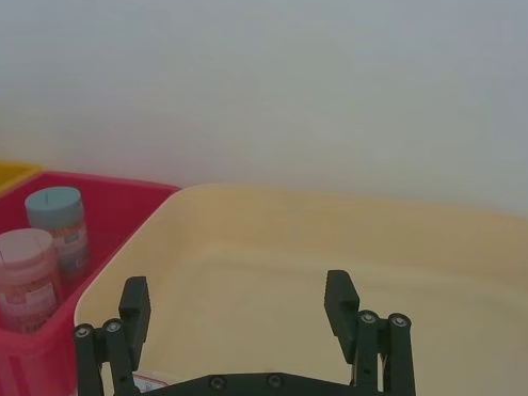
* **the blue-grey lid_width:** 4.7 centimetres.
